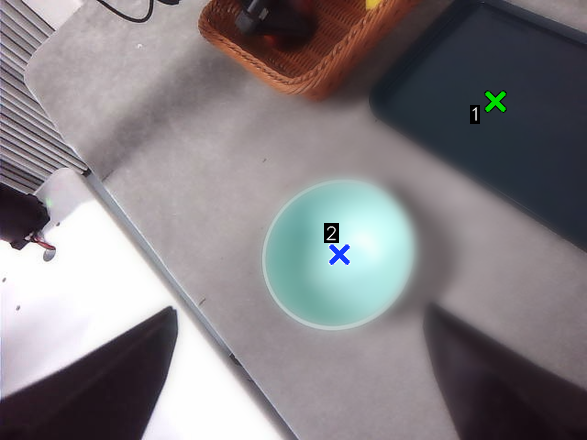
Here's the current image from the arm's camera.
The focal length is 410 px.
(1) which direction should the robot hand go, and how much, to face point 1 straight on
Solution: 17.3 cm right; 3.6 cm up
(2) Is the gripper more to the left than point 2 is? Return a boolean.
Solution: True
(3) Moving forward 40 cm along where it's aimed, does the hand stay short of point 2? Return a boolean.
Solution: False
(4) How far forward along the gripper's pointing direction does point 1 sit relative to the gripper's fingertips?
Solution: 28.0 cm
